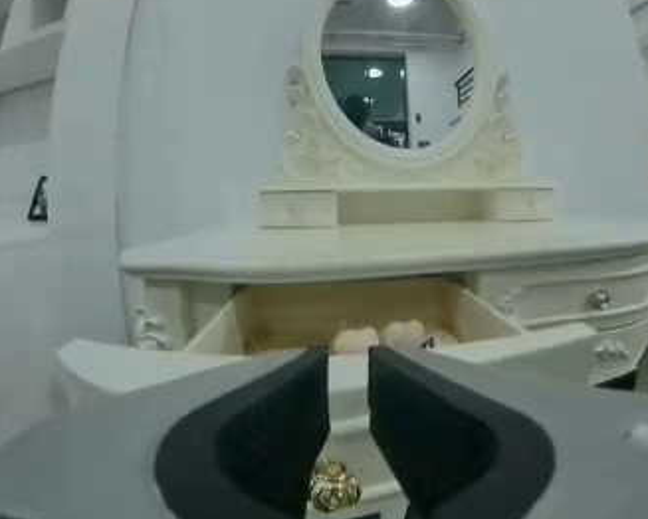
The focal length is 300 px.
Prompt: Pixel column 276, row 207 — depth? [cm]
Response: 63.8

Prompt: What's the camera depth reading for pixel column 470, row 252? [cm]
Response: 36.1

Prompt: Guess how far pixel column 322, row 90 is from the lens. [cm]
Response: 68.6

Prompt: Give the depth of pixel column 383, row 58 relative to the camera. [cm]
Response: 70.0

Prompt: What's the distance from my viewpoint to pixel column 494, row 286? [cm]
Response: 38.2

